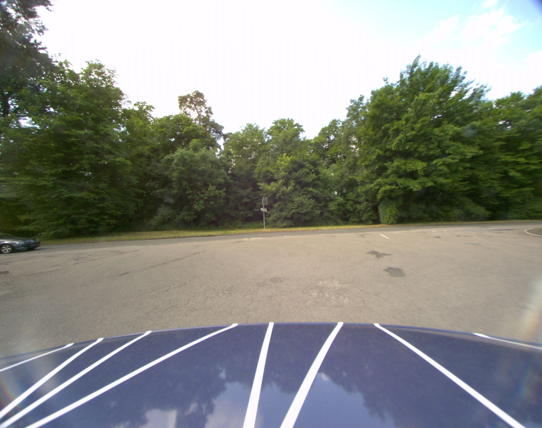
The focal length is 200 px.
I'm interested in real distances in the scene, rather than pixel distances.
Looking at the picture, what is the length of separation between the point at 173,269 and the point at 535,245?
52.4 feet

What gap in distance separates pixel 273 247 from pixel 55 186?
2409cm

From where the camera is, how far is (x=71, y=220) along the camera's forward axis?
19.8 meters

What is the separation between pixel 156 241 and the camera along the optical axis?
683 inches

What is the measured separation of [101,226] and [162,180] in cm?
1147

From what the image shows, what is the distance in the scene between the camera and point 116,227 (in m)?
28.6

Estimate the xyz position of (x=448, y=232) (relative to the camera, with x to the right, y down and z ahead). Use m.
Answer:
(14.71, 1.50, 16.80)

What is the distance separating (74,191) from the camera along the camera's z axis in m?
19.0

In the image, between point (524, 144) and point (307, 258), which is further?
point (524, 144)

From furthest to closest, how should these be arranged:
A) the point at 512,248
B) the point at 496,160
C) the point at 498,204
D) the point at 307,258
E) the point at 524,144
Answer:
the point at 498,204 → the point at 496,160 → the point at 524,144 → the point at 512,248 → the point at 307,258

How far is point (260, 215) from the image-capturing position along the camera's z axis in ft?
128

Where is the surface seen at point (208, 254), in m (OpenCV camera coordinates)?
(-3.01, 1.98, 9.84)

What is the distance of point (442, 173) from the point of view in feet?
71.0

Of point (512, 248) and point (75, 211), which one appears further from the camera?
point (75, 211)

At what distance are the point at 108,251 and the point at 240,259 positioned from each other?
9.91 metres

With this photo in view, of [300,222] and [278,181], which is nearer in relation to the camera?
[300,222]

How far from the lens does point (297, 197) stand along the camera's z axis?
1094 inches

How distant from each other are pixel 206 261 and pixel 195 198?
24.1 m

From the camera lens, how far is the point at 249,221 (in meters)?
34.2

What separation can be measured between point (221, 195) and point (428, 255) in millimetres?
23743

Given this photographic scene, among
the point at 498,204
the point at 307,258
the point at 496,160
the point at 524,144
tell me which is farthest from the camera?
the point at 498,204

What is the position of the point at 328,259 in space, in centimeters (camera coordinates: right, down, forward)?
(214, 168, 749)

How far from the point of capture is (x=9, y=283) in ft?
22.9
